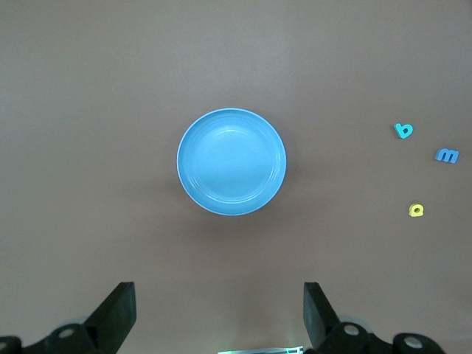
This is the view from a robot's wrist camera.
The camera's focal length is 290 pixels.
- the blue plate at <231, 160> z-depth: 53 cm.
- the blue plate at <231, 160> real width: 20 cm.
